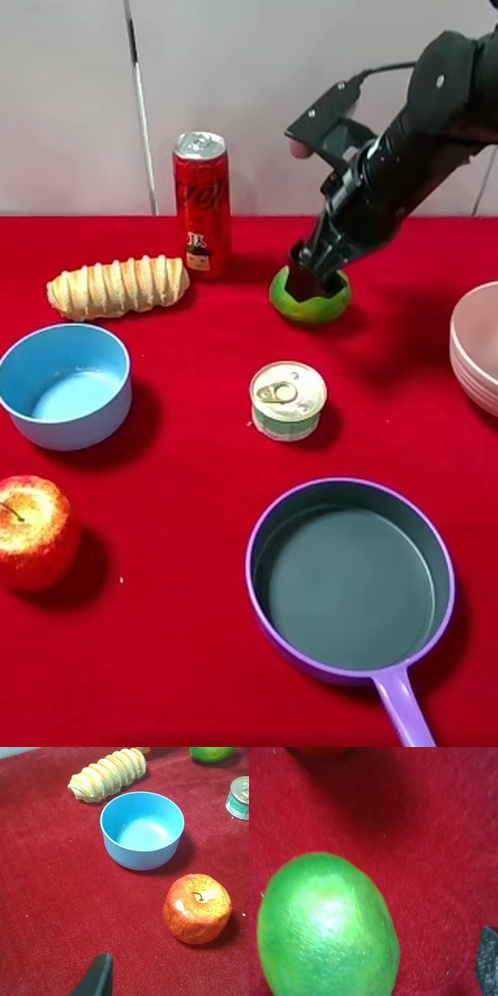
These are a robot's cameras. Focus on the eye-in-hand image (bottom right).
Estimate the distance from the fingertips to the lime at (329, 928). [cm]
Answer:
Something like 1.3 centimetres.
